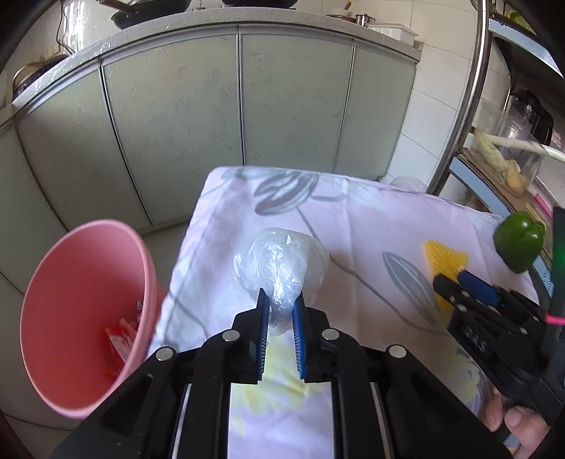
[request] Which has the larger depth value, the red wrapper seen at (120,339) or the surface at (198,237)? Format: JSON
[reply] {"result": "red wrapper seen at (120,339)"}
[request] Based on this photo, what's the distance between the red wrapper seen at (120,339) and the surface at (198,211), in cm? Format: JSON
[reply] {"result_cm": 25.2}
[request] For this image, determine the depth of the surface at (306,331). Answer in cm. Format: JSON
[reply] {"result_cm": 8.2}
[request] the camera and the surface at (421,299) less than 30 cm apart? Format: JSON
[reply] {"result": true}
